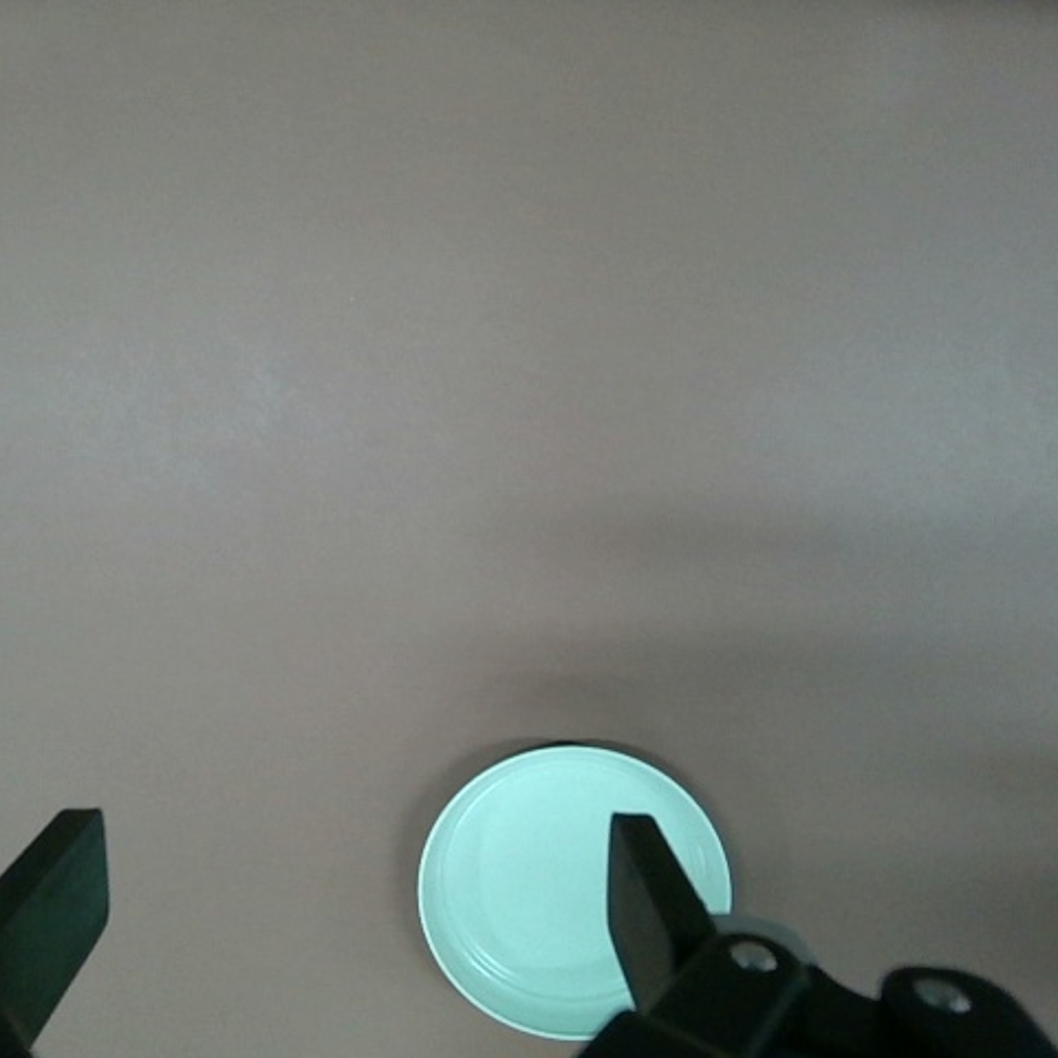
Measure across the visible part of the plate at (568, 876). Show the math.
Physical span ≈ 18.6 cm
Edge pixels: (455, 987), (668, 778)
Apparent span = √((668 − 455)² + (987 − 778)²) = 298 px
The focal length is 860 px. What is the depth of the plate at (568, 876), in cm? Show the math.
Distance from the camera = focal length × physical span / apparent span = 860 × 18.6 / 298 = 53.7 cm
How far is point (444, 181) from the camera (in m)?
0.515
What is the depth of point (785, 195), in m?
0.510
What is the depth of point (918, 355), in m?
0.513
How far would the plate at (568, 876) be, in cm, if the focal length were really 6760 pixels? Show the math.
Distance from the camera = focal length × physical span / apparent span = 6760 × 18.6 / 298 = 421.9 cm
